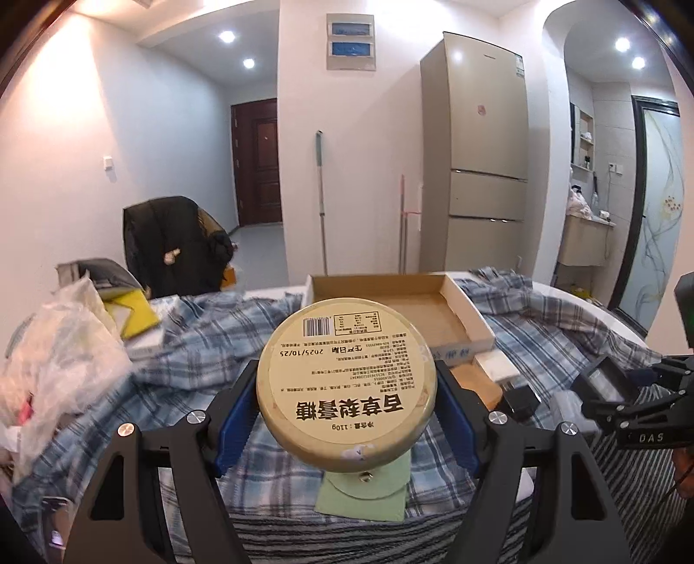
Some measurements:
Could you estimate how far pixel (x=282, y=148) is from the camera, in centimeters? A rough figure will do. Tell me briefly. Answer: From the viewpoint of this photo, pixel (x=282, y=148) is 149 cm away.
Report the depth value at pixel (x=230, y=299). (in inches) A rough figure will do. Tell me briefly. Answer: From where the picture was taken, pixel (x=230, y=299) is about 18 in away.
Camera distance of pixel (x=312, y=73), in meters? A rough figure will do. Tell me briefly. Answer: The depth of pixel (x=312, y=73) is 1.27 m.
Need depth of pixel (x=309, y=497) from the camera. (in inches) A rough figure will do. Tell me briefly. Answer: Relative to the camera, pixel (x=309, y=497) sits at a depth of 7 in.
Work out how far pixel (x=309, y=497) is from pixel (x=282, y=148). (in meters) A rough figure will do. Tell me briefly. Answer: The estimated distance from pixel (x=282, y=148) to pixel (x=309, y=497) is 1.76 m.
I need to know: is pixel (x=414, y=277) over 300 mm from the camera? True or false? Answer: True.
